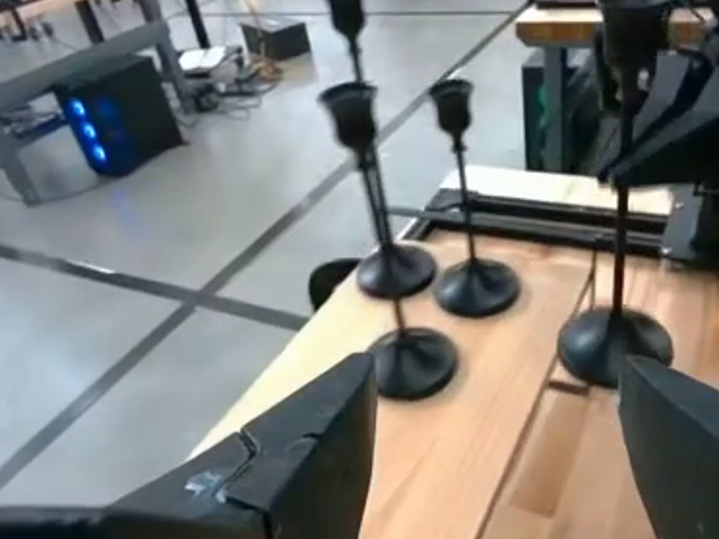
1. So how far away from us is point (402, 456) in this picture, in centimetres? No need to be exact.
about 39 centimetres
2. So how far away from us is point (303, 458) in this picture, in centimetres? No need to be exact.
about 7 centimetres
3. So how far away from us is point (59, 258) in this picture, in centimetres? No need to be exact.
about 288 centimetres
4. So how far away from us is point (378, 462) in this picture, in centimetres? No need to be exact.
about 39 centimetres
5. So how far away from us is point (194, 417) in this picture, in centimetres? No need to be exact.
about 192 centimetres
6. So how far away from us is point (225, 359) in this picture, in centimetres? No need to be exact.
about 211 centimetres
